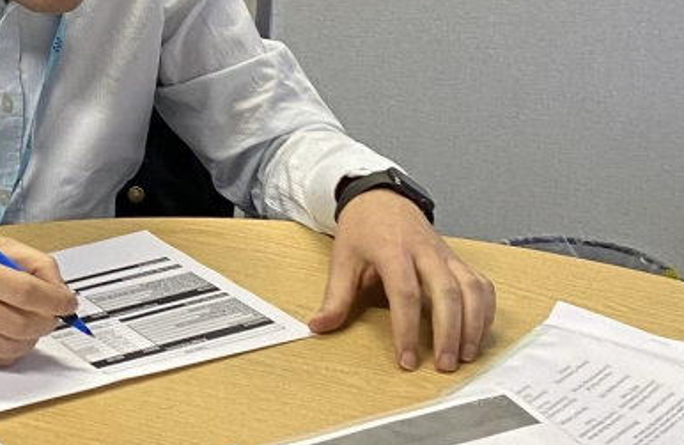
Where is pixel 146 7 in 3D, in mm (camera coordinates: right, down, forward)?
(-194, -213, 1549)

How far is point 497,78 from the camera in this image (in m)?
2.71

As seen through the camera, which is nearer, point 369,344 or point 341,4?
point 369,344

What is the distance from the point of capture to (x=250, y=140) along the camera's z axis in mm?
1607

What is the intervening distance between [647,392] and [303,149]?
0.49 metres

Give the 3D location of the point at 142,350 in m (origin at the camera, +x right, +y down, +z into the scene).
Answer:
(-0.15, 0.10, 1.19)

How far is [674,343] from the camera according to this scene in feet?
4.21

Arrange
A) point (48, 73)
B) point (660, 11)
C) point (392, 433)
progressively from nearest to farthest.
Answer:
point (392, 433), point (48, 73), point (660, 11)

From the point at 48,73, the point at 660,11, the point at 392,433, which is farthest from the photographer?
the point at 660,11

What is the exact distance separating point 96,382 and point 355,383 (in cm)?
19

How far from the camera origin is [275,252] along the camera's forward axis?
1403 millimetres

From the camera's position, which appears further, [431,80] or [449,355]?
[431,80]

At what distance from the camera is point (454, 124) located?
2769 mm

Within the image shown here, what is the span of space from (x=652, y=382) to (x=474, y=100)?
1565 mm

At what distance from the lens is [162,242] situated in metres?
1.39

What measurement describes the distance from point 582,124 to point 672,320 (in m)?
1.38

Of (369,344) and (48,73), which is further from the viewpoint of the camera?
(48,73)

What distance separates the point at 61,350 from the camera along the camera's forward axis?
3.88ft

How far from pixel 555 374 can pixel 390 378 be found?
0.40 feet

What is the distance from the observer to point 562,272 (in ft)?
4.61

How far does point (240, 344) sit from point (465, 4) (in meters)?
1.56

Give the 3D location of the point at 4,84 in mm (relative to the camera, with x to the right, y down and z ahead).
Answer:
(-320, -131, 1473)

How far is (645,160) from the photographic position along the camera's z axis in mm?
2664
